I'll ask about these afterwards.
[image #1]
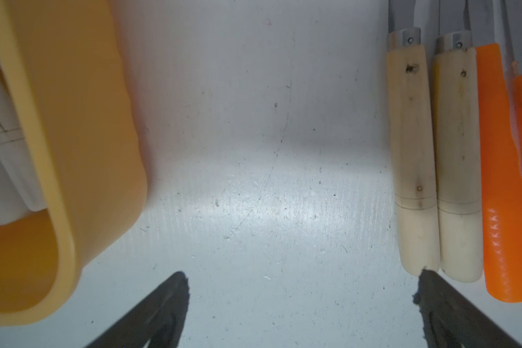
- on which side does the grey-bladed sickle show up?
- Right
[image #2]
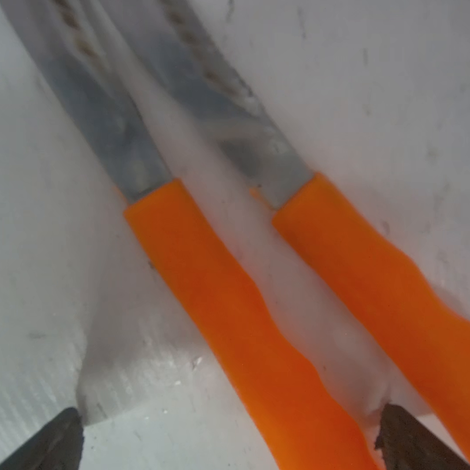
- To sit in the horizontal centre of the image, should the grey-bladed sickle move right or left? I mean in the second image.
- Right
